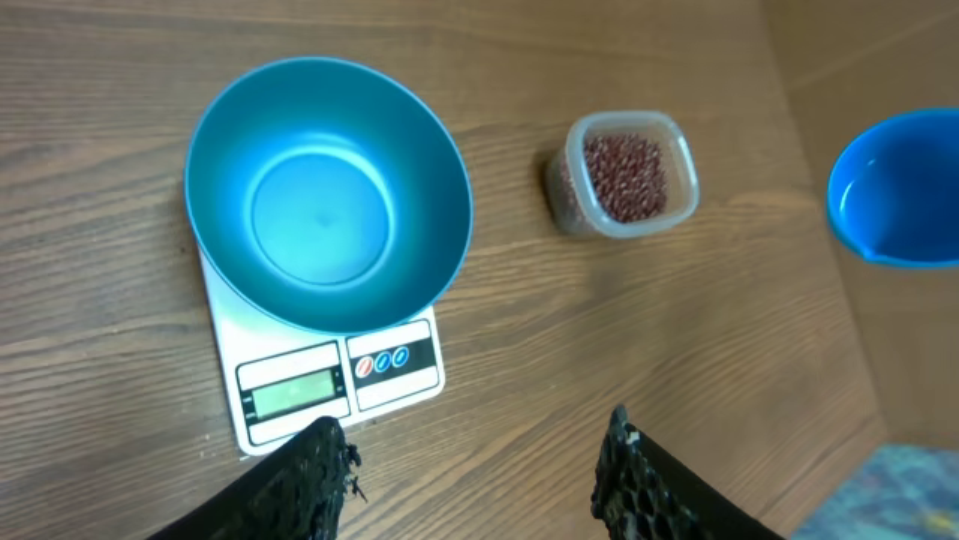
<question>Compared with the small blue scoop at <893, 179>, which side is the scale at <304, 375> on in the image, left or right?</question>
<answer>Left</answer>
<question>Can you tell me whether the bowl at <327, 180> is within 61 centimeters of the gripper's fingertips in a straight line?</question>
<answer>Yes</answer>
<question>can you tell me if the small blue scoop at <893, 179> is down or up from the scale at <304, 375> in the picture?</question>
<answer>Up</answer>
